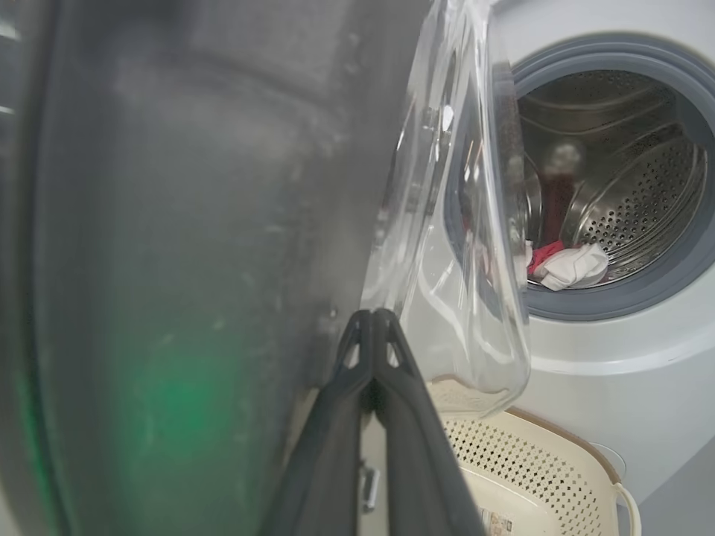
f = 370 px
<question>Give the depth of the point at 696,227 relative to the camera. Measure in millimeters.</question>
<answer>Its depth is about 391 mm.</answer>
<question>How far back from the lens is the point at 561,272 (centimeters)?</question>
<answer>Somewhere near 52.2 cm.</answer>
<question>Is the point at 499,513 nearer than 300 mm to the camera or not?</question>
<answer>Nope</answer>
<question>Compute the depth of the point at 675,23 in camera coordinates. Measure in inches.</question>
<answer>It's roughly 13.1 in from the lens.</answer>
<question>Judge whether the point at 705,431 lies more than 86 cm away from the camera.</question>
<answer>Nope</answer>
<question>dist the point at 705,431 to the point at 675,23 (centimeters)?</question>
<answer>Around 50.0 cm, point to point.</answer>
